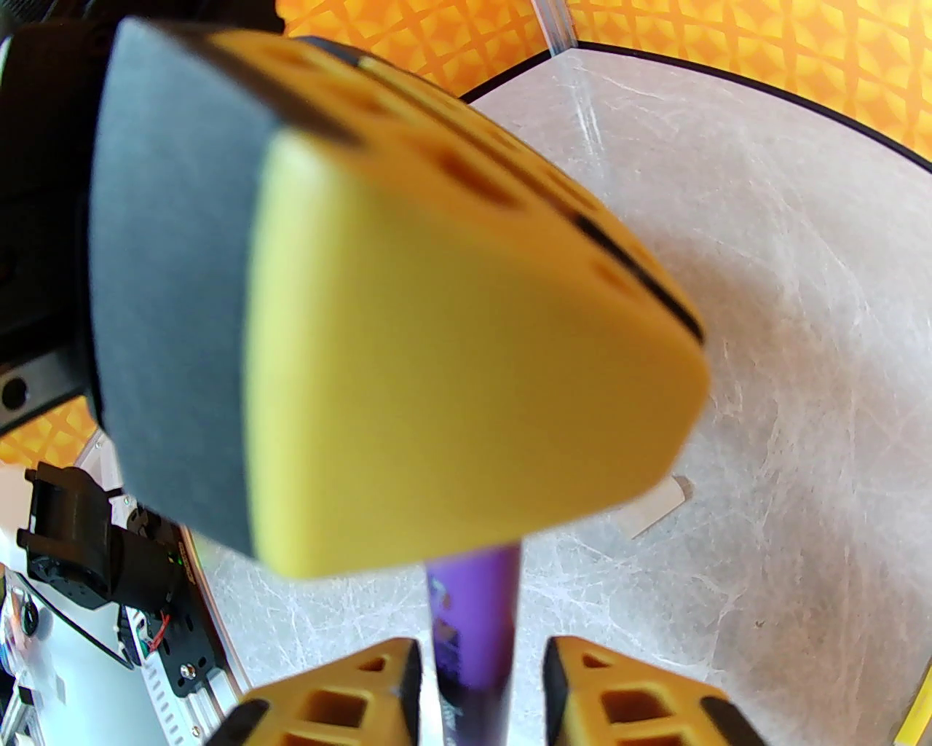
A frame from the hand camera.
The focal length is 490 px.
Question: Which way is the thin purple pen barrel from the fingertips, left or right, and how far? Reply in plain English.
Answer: 0.2 centimeters left, more or less.

